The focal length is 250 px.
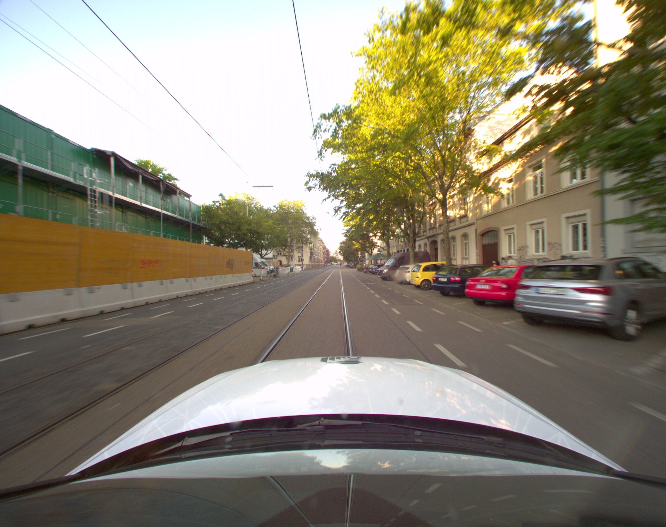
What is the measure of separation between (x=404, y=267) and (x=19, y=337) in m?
17.9

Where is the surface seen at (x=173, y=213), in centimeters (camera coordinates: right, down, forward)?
(-1610, -465, 2441)

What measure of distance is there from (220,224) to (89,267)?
1999cm

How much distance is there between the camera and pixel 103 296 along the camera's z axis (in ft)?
29.6

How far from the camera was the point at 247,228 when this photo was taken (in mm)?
29347

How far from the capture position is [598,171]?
4927mm

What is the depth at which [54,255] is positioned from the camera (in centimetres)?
748

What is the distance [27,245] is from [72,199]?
34.5 feet

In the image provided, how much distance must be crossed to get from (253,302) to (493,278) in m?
8.97

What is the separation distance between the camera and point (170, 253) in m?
12.6

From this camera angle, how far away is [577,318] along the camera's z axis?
189 inches

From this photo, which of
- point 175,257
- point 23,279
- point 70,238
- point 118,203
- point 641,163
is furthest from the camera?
point 118,203

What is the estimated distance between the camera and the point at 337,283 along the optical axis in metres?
19.5

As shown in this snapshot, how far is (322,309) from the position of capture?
8.37m

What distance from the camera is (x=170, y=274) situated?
12621 mm

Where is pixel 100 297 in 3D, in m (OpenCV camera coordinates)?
(-8.46, 1.24, 8.88)

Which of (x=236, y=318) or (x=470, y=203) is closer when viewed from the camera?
(x=236, y=318)

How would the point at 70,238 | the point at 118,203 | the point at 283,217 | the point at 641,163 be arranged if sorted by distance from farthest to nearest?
1. the point at 283,217
2. the point at 118,203
3. the point at 70,238
4. the point at 641,163

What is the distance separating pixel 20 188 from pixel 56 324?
30.9ft

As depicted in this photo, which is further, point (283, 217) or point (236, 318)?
point (283, 217)

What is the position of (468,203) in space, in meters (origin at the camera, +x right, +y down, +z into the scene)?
(10.69, -4.69, 20.42)

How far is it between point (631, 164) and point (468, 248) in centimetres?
1749

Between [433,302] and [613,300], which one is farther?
[433,302]
